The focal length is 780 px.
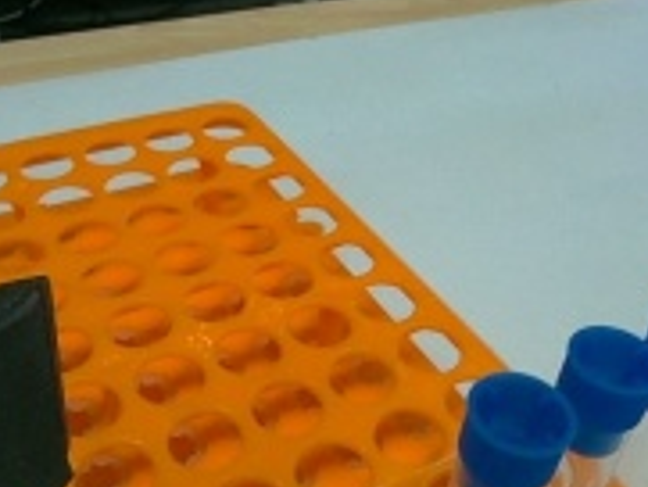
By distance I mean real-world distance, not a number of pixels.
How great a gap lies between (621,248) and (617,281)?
25 mm

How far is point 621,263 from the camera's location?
336 mm

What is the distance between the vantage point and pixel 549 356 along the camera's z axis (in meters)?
0.288

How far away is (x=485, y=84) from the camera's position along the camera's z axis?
18.37 inches

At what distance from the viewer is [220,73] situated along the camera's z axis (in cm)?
45.0

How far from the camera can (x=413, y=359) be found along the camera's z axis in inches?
8.73

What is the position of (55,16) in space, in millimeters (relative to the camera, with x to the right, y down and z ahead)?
(-669, -566, 2005)

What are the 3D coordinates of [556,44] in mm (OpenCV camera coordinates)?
(157, -133, 521)

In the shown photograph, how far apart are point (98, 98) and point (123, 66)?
38mm

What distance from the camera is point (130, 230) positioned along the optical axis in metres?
0.253

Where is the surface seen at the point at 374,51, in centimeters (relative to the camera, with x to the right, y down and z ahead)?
(3.2, -11.9, 49.0)

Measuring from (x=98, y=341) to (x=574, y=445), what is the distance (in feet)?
0.434

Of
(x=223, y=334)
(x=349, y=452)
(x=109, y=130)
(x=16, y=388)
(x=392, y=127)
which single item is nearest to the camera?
(x=16, y=388)

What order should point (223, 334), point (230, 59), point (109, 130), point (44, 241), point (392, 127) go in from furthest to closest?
point (230, 59) > point (392, 127) > point (109, 130) > point (44, 241) > point (223, 334)

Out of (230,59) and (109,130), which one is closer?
(109,130)

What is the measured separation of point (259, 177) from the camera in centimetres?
28.2

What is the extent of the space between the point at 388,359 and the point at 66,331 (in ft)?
0.293

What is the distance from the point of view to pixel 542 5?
1.900 feet

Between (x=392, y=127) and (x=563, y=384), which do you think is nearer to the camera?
(x=563, y=384)

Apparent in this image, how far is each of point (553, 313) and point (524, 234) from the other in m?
0.052

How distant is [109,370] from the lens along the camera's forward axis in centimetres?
20.5

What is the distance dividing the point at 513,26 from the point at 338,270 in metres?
0.356

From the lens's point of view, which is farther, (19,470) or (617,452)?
(617,452)
